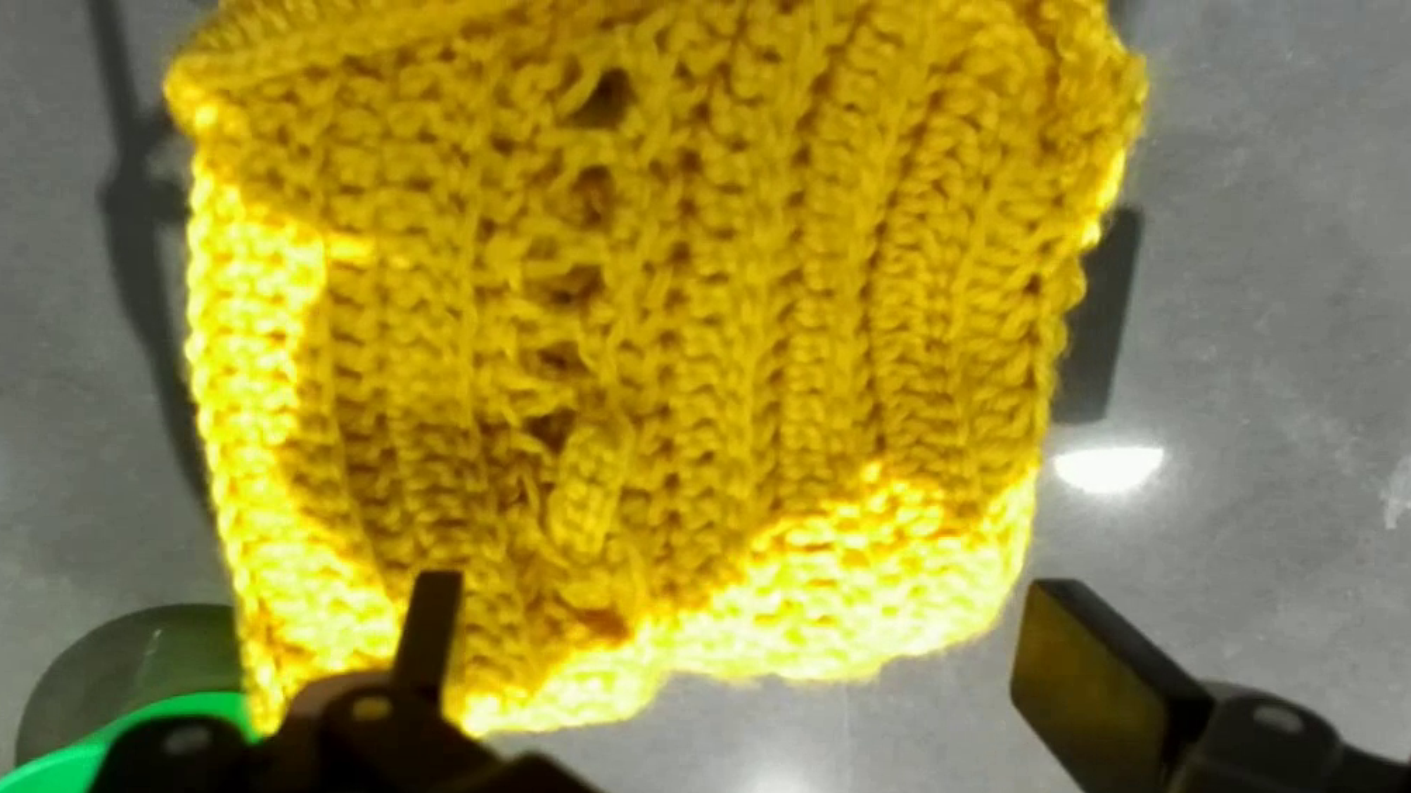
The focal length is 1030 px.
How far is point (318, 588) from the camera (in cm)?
20.1
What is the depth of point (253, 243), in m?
0.18
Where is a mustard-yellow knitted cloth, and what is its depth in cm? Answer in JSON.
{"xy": [633, 276], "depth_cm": 18.0}
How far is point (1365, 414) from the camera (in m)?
0.22
